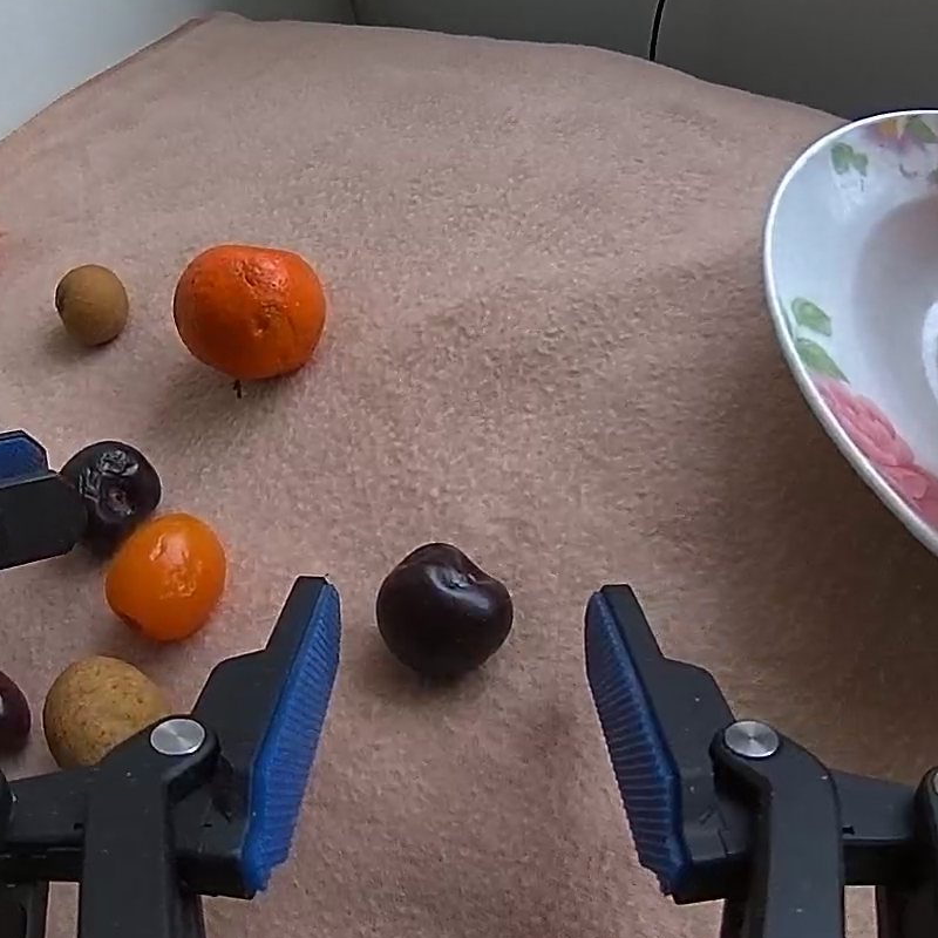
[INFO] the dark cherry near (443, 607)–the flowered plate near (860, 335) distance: 112 mm
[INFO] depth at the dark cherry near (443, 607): 127 mm
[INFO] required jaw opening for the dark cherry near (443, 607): 25 mm
